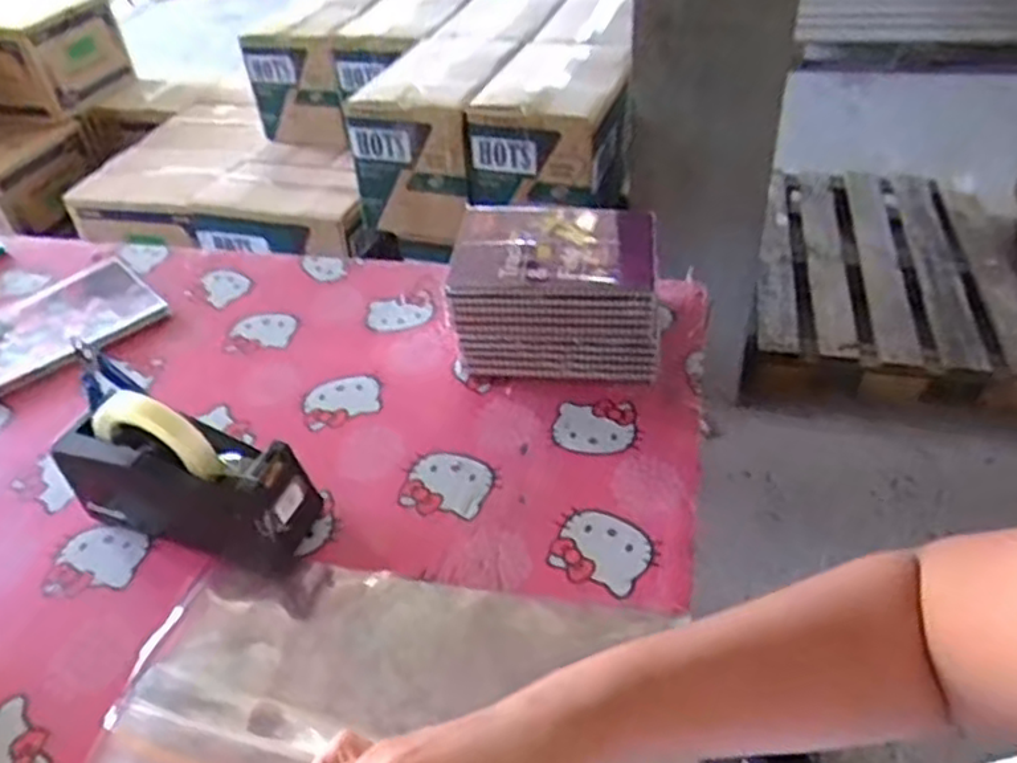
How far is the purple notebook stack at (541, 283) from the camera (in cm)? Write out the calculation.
Endpoints: (446, 294), (657, 295)
True span ≈ 21.8 cm
Apparent span = √((657 - 446)² + (295 - 294)²) = 211 px
Focal length ≈ 800 px
Depth = focal length · true span / apparent span = 800 · 21.8 / 211 = 82.7 cm
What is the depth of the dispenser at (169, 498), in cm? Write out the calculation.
Endpoints: (57, 439), (317, 521)
True span ≈ 22.6 cm
Apparent span = √((317 - 57)² + (521 - 439)²) = 273 px
Depth = focal length · true span / apparent span = 800 · 22.6 / 273 = 66.2 cm
